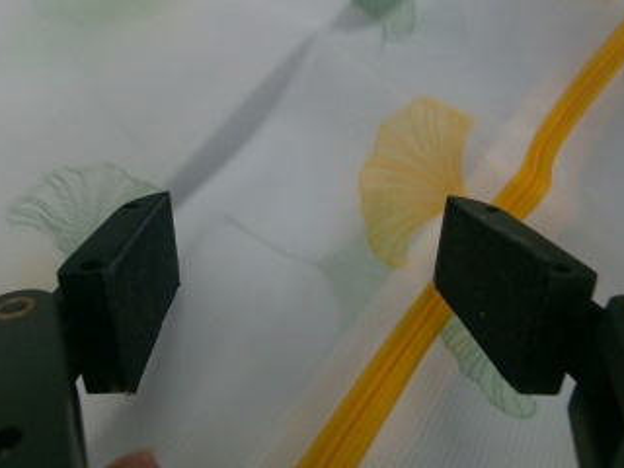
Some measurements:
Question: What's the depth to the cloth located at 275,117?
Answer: 136 mm.

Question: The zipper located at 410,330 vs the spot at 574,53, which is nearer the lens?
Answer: The zipper located at 410,330.

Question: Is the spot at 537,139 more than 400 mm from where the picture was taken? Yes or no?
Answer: No.

